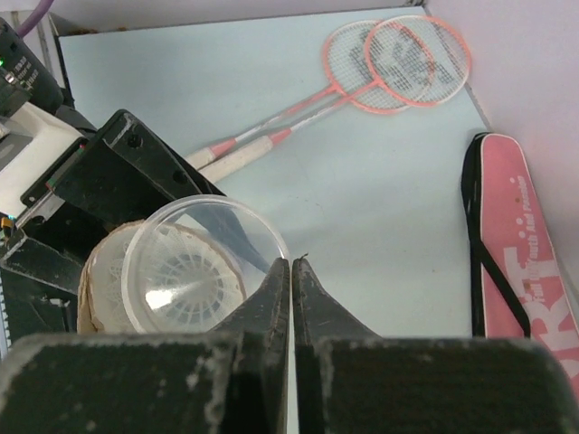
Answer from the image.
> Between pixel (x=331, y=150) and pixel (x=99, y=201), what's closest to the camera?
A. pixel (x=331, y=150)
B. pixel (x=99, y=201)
B. pixel (x=99, y=201)
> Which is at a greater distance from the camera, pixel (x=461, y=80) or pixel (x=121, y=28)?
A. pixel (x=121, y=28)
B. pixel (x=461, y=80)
B. pixel (x=461, y=80)
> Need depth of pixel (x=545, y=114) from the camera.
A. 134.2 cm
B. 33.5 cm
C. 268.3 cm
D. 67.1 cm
D. 67.1 cm
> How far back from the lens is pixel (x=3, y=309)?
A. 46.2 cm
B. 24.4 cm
A. 46.2 cm
